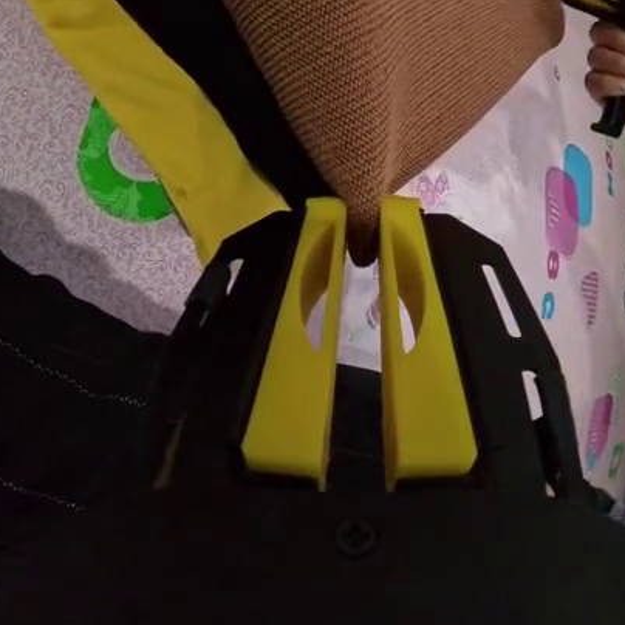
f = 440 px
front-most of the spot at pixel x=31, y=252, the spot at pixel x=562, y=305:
the spot at pixel x=31, y=252
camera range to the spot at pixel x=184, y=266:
36.5 cm
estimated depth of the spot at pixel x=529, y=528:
5.4 cm
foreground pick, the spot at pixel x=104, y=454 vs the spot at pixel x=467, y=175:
the spot at pixel x=104, y=454
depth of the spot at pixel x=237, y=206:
29.6 cm
